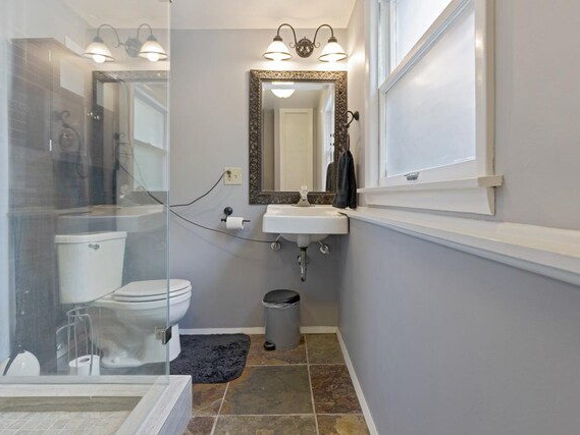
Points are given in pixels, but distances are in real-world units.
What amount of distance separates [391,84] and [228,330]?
1835 mm

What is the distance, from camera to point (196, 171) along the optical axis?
2.03m

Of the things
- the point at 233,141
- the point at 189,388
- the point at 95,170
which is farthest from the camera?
the point at 233,141

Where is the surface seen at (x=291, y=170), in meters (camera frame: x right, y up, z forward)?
(0.01, 0.33, 2.06)

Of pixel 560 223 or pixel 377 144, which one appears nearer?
pixel 560 223

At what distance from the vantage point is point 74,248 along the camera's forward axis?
4.74ft

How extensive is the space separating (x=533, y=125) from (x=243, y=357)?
1.77 metres

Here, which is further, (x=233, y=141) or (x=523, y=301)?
(x=233, y=141)

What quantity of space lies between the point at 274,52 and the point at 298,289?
1617mm

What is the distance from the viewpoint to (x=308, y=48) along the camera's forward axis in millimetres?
1968

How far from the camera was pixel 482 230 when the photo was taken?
1.74ft

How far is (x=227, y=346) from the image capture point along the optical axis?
1.88 meters

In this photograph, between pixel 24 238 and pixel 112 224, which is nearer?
pixel 24 238

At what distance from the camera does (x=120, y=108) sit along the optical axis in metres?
1.72

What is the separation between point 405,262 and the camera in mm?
878

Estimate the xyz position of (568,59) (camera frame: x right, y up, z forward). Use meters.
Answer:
(0.36, 0.21, 0.38)

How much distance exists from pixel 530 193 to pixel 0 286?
192 centimetres

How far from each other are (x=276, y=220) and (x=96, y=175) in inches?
42.0

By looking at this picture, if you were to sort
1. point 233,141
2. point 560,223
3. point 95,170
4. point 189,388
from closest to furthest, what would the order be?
point 560,223
point 189,388
point 95,170
point 233,141

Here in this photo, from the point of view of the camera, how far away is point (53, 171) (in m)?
1.48

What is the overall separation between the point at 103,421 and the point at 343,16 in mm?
2467

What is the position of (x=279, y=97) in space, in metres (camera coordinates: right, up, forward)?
(-0.07, 0.85, 2.04)

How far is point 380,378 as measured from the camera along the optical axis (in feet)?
3.60
